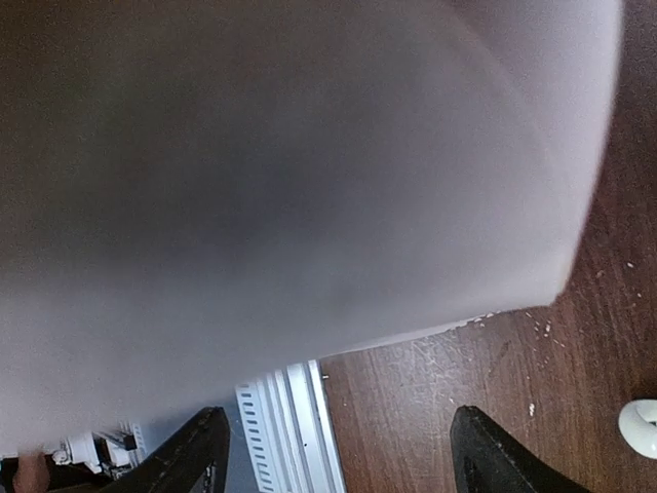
<question>Which is closest to the camera between the point at (x=442, y=409) and the point at (x=351, y=442)?</question>
<answer>The point at (x=442, y=409).</answer>
